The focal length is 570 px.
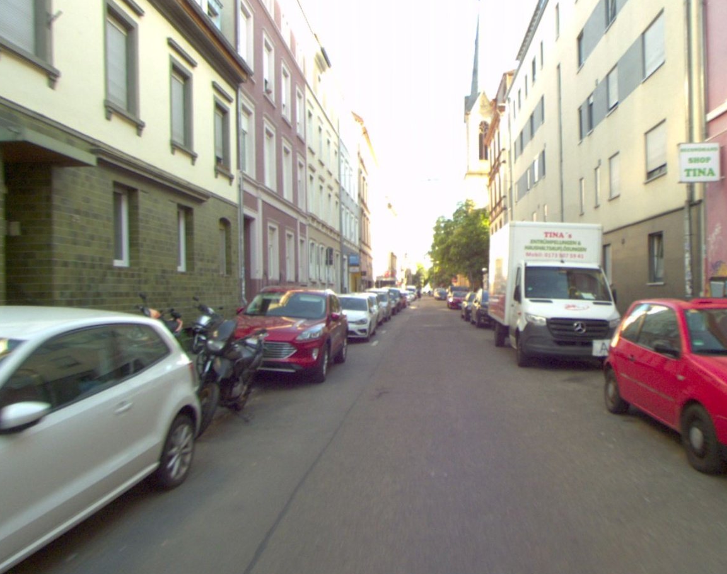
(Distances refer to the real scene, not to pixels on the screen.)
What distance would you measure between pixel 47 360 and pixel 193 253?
37.1 feet

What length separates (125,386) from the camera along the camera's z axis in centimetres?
436

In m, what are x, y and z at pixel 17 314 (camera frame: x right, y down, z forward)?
(-5.20, 0.42, 9.34)

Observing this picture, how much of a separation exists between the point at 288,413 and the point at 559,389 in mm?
4393

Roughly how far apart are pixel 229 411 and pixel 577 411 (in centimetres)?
458

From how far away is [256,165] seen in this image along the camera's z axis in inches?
796

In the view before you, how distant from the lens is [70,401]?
12.0 ft

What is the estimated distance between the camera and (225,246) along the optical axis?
17.3m

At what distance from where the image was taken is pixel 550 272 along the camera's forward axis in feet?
38.8

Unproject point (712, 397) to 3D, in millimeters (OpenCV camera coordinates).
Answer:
(2823, 886, 4347)

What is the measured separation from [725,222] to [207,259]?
1219cm

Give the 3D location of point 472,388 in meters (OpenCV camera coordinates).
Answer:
(1.89, 1.71, 9.51)

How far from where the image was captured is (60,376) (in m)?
3.68

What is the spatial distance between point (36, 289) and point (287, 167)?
16714 millimetres

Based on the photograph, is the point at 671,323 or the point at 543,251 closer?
the point at 671,323

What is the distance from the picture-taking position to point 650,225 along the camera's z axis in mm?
15041

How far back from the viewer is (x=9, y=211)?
30.7ft

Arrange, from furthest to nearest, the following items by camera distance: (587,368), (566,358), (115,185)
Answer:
(587,368), (115,185), (566,358)

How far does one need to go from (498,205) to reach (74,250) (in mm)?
41999

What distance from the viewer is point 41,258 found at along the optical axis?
9.28m

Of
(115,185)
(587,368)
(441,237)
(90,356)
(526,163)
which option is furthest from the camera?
(441,237)

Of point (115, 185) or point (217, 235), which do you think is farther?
point (217, 235)
